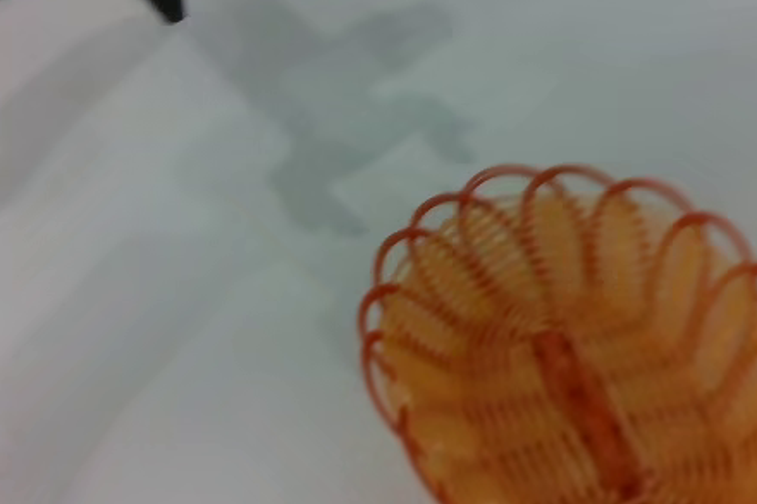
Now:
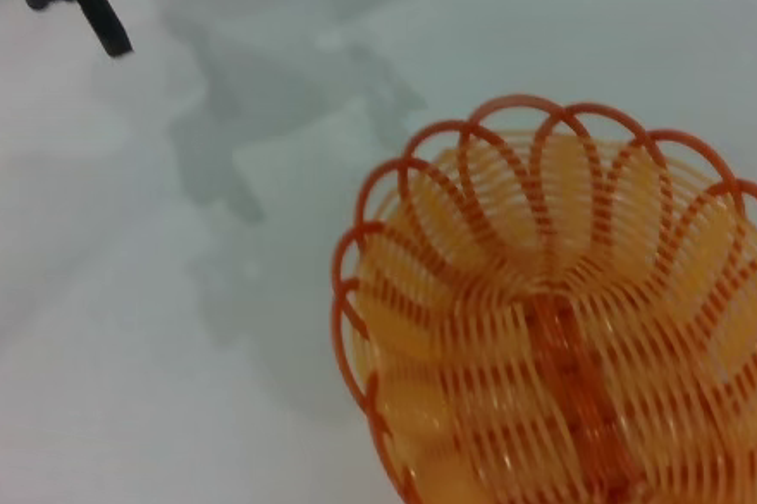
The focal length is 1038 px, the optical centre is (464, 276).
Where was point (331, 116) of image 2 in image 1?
[346, 211]
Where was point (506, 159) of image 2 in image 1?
[500, 221]
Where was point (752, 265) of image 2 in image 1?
[720, 282]
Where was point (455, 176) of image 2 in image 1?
[456, 241]
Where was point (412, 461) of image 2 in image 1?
[446, 478]
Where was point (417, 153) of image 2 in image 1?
[422, 224]
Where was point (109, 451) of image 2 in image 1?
out of view
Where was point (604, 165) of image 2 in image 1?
[585, 217]
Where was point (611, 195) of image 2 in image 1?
[594, 241]
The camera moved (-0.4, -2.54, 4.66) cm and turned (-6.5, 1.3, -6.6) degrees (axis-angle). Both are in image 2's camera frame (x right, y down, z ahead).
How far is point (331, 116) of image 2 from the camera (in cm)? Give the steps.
Match in image 1: (346, 211)
Lens distortion: small
Corrected for the turn = (346, 211) rotated by (6.5, -1.3, 6.6) degrees = (335, 76)
Parallax in y = 76 - 116 = -40 px
Pixels from centre = 76 - 276 = -200 px
Depth = (focal length · move down - pixels from centre · move ahead) / parallax = (1038 · (-2.54) - (-200) · 4.66) / (-40) = (-2636.52 - (-932)) / (-40) = -1704.52 / (-40) = 42.6 cm
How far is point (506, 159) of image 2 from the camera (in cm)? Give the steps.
Match in image 1: (500, 221)
Lens distortion: small
Corrected for the turn = (500, 221) rotated by (6.5, -1.3, 6.6) degrees = (490, 105)
Parallax in y = 105 - 159 = -54 px
Pixels from centre = 105 - 276 = -171 px
Depth = (focal length · move down - pixels from centre · move ahead) / parallax = (1038 · (-2.54) - (-171) · 4.66) / (-54) = (-2636.52 - (-796.86)) / (-54) = -1839.66 / (-54) = 34.1 cm
